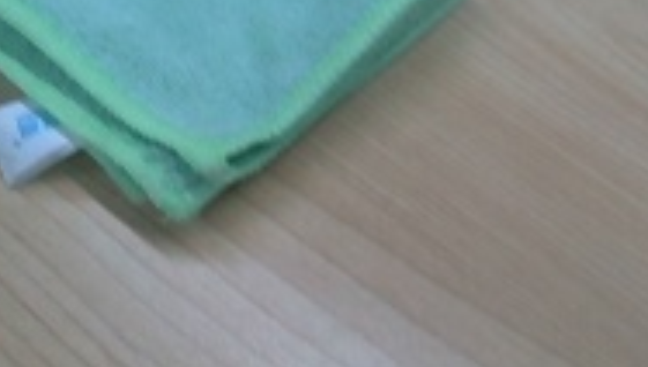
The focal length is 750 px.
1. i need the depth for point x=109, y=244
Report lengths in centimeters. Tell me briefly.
Estimated at 18.1 centimetres.
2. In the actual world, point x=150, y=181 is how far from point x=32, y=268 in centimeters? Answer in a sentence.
It comes to 3.7 centimetres.
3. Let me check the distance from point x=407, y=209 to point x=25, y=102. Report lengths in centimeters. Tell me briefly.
Approximately 10.1 centimetres.
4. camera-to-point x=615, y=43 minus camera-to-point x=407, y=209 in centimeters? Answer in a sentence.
Point x=615, y=43 is farther by 3.6 centimetres.
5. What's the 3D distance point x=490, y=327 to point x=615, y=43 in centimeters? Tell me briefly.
About 10.2 centimetres, straight-line.
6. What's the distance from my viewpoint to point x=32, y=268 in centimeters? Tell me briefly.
Roughly 17.7 centimetres from the viewpoint.
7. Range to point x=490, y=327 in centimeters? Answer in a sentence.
The camera is 17.2 centimetres from point x=490, y=327.
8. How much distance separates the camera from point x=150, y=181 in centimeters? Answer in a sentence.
Point x=150, y=181 sits about 17.4 centimetres away.
